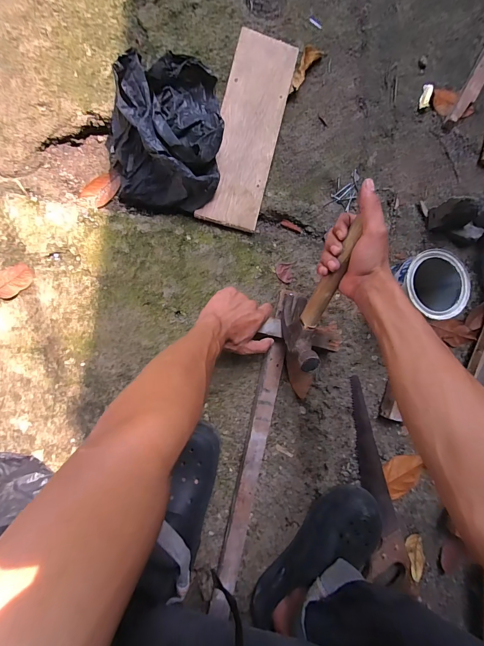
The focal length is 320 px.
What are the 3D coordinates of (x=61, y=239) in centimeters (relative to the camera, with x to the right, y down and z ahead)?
(-30.1, -13.9, 52.6)

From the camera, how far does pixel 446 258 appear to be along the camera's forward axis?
0.50m

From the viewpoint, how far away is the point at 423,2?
2.081 feet

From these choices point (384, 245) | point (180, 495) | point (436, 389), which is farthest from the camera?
point (180, 495)

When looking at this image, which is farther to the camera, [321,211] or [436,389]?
[321,211]

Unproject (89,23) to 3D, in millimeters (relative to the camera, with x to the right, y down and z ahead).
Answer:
(-263, -516, 543)

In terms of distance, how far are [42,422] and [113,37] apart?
66.8cm

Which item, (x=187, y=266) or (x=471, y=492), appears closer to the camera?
(x=471, y=492)

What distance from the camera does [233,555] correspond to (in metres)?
0.53

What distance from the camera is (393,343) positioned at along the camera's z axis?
344mm

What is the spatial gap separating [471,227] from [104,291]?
703mm

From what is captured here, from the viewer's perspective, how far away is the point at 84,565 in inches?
5.83

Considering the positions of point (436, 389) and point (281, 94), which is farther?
point (281, 94)

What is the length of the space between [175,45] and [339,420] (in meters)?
0.75

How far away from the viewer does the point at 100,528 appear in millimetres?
163

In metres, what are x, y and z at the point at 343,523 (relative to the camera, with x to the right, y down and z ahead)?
(0.170, 0.334, 0.527)

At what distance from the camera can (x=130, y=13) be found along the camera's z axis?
1.831 ft

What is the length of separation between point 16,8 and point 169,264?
0.49m

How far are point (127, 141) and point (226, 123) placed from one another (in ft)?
0.57

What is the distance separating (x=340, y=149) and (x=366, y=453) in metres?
0.59

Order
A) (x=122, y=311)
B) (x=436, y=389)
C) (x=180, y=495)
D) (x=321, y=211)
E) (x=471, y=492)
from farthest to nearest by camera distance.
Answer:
(x=321, y=211), (x=122, y=311), (x=180, y=495), (x=436, y=389), (x=471, y=492)

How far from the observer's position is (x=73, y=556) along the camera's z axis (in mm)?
148

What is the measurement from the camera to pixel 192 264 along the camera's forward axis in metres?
0.56
